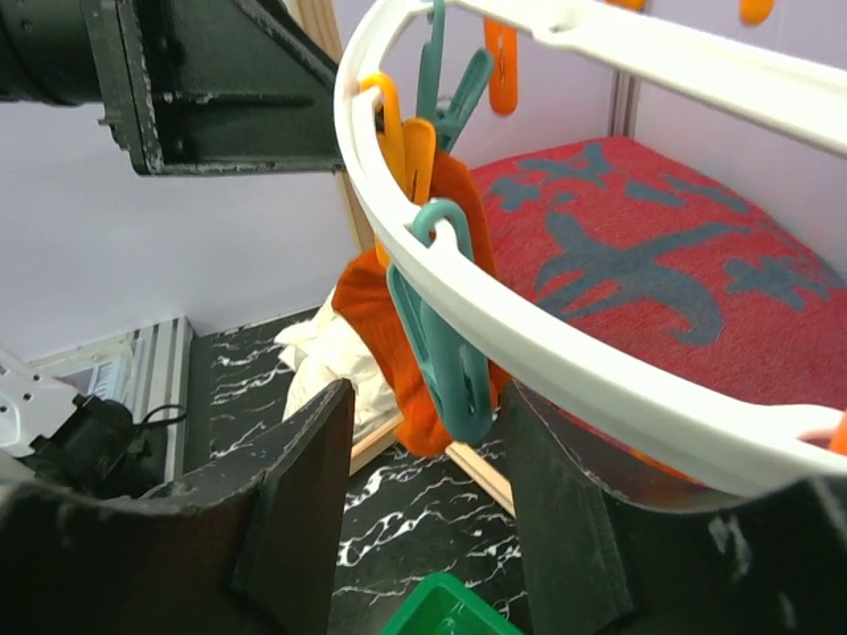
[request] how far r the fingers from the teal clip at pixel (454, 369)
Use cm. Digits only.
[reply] 1.2
